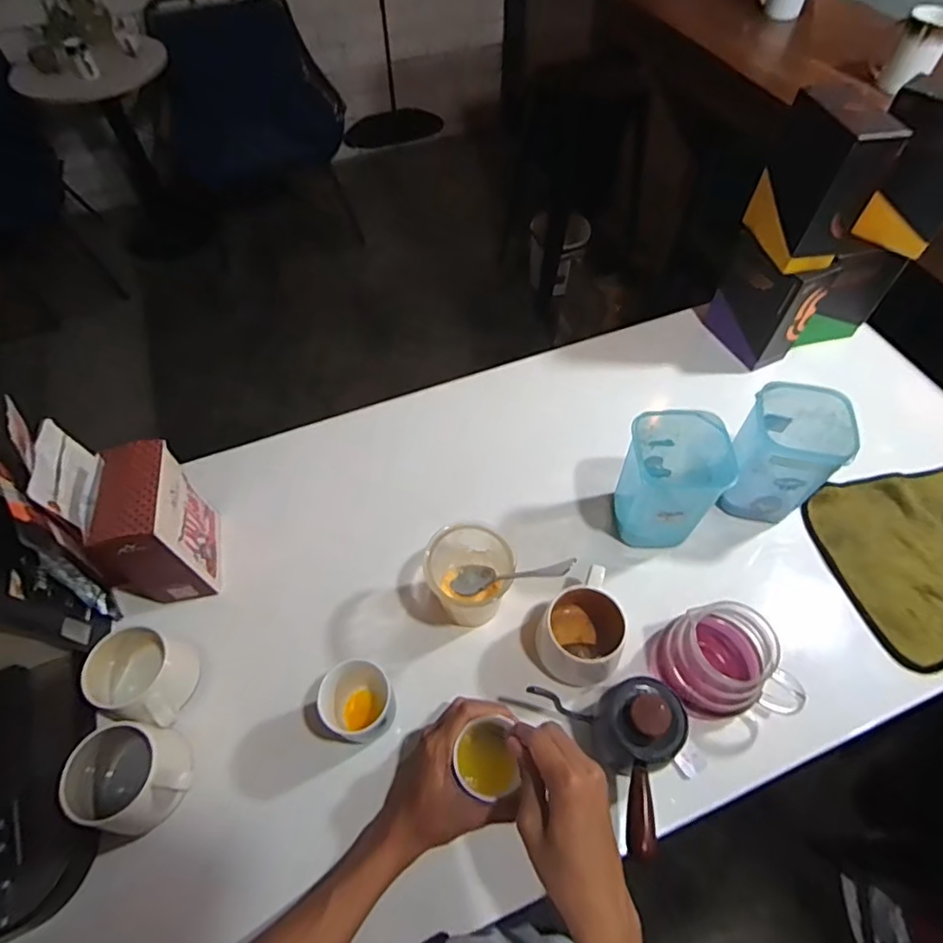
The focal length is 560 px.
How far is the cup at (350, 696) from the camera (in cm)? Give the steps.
Edge pixels: (355, 659), (355, 743)
True span ≈ 8.1 cm
Span in pixels = 743 - 659 = 84 px
Distance from the camera = focal length * true span / span in pixels = 560 * 8.1 / 84 = 54.0 cm
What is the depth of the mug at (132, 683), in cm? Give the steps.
Edge pixels: (80, 677), (199, 677)
True span ≈ 11.9 cm
Span in pixels = 199 - 80 = 119 px
Distance from the camera = focal length * true span / span in pixels = 560 * 11.9 / 119 = 56.0 cm
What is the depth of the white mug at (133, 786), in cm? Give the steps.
Edge pixels: (60, 779), (192, 779)
True span ≈ 11.9 cm
Span in pixels = 192 - 60 = 132 px
Distance from the camera = focal length * true span / span in pixels = 560 * 11.9 / 132 = 50.5 cm
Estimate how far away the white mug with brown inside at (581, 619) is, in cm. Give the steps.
Edge pixels: (593, 565), (593, 685)
True span ≈ 12.5 cm
Span in pixels = 685 - 565 = 120 px
Distance from the camera = focal length * true span / span in pixels = 560 * 12.5 / 120 = 58.3 cm
